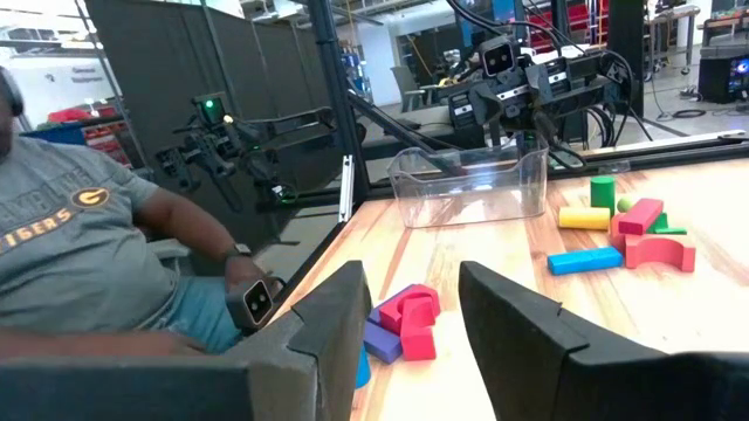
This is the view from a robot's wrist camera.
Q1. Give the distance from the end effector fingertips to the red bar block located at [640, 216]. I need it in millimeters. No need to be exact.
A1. 437

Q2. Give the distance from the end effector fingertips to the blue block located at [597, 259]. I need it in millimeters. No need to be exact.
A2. 400

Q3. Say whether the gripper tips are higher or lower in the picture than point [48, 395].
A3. higher

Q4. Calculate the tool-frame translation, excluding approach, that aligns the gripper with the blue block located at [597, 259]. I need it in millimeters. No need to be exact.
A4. right by 235, down by 144

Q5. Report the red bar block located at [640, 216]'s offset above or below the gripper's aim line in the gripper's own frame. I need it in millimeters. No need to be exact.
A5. down by 101

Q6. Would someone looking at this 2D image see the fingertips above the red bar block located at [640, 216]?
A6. no

